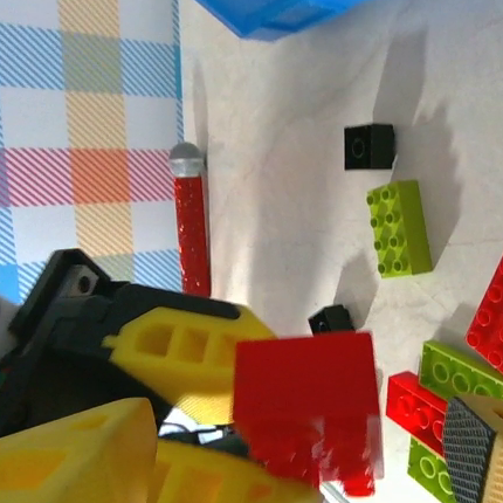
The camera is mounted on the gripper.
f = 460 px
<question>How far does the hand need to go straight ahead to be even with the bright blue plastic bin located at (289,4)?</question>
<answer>I'd say 11.8 in.</answer>
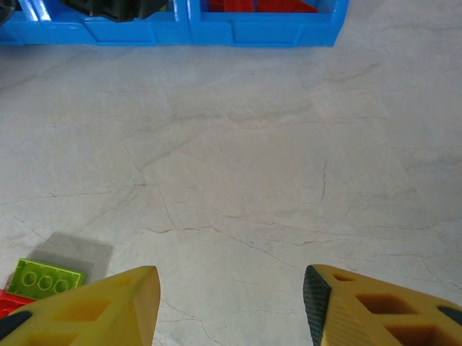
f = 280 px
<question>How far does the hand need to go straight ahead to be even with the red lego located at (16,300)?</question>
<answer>I'd say 4.1 in.</answer>
